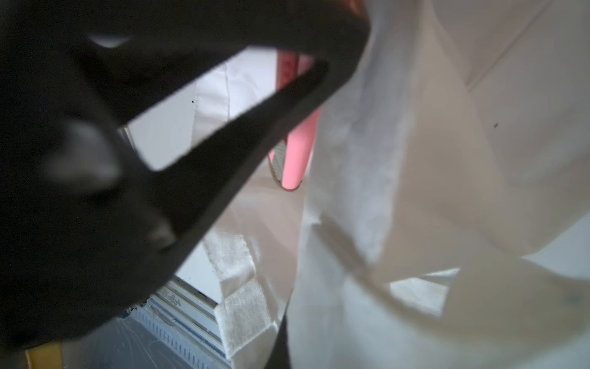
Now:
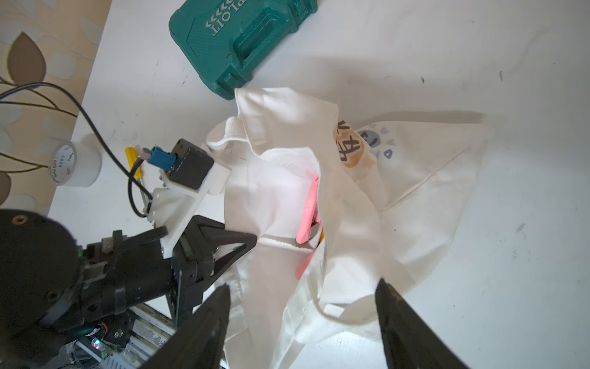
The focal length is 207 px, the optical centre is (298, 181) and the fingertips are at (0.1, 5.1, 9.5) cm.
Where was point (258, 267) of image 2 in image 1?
[258, 220]
